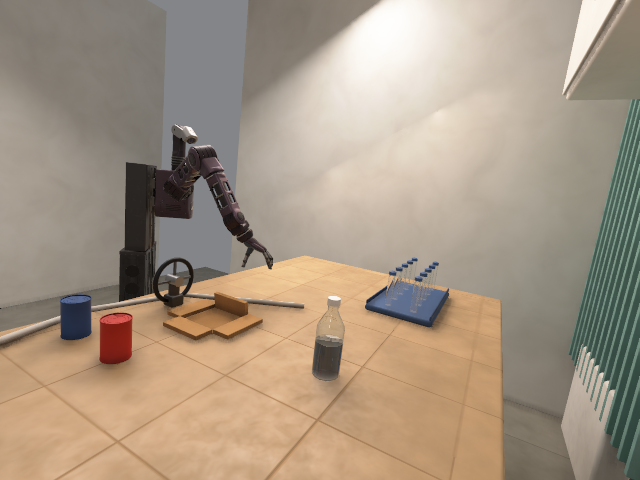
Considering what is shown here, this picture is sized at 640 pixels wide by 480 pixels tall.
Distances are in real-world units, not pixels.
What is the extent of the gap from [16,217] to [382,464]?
11.492ft

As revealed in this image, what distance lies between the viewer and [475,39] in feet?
7.17

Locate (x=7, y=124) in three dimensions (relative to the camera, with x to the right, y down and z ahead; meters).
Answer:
(-2.487, -0.919, 2.625)

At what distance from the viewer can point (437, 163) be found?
2.37 m

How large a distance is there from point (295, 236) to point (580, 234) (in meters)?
2.06

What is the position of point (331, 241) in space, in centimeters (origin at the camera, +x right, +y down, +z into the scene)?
(9.9, 1.3, 282.7)

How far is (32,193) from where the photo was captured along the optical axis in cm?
284.0

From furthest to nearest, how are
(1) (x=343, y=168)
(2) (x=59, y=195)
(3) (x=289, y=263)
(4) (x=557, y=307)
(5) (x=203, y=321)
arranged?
(2) (x=59, y=195) → (1) (x=343, y=168) → (4) (x=557, y=307) → (3) (x=289, y=263) → (5) (x=203, y=321)

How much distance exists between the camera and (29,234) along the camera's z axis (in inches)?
113.05

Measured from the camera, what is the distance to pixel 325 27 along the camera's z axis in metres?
2.68

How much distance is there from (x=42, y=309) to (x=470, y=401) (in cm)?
346.1

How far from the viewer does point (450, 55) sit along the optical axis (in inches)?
89.13

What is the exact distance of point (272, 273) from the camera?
167.5cm

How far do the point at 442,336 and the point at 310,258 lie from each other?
43.89 inches

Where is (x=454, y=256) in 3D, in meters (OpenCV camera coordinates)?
(0.965, 0.118, 2.366)

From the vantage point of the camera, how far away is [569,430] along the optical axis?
5.771 feet

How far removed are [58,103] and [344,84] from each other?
8.208ft

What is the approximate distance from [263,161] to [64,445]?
2774mm

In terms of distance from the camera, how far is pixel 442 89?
230.7 cm

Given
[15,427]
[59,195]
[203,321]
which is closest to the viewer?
[15,427]

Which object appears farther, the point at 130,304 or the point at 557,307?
the point at 557,307

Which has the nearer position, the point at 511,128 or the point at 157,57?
the point at 511,128

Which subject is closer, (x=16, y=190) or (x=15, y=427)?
(x=15, y=427)
